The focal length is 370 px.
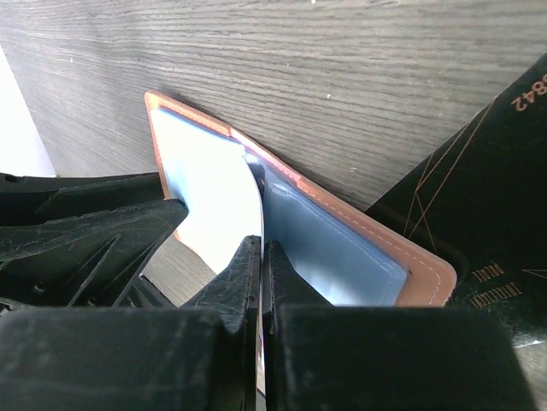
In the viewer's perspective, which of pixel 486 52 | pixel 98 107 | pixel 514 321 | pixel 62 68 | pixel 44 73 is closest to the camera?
pixel 486 52

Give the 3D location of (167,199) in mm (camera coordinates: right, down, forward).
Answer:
(-59, -4, 204)

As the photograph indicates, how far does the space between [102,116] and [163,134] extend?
0.118m

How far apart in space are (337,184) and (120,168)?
226 millimetres

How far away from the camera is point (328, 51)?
104mm

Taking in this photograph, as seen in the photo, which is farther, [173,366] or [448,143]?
[448,143]

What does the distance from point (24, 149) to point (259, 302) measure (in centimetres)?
61.4

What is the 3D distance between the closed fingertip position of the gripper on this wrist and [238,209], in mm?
25

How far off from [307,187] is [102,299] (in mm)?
143

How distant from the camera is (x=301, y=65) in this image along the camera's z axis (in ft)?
0.373

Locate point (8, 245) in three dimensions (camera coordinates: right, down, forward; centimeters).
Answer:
(-11.4, 1.7, 15.6)

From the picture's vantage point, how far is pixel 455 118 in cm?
8.6

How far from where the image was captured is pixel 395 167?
0.104 metres

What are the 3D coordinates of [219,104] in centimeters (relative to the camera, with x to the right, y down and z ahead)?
(-2.3, -4.2, 15.5)

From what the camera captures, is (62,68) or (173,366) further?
(62,68)

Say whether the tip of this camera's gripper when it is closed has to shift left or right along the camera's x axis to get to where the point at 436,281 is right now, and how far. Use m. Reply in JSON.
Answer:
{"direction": "right", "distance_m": 0.050}

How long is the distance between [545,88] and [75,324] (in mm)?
86

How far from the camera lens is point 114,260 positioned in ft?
0.653

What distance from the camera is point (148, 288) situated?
1.289 feet

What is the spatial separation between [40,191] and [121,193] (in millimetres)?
39

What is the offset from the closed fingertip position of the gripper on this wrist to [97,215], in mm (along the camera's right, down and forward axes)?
(-84, -12, 35)

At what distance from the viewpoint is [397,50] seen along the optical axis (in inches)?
3.53

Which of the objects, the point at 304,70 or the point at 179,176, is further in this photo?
the point at 179,176

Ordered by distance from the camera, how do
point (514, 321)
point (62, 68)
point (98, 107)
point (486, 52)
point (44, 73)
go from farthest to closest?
1. point (44, 73)
2. point (62, 68)
3. point (98, 107)
4. point (514, 321)
5. point (486, 52)

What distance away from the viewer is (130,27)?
18.4cm

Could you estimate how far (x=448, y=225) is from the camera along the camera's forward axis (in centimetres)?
9.9

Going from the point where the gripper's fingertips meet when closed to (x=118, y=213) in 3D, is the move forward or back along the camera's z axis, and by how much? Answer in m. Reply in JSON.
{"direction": "forward", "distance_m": 0.039}
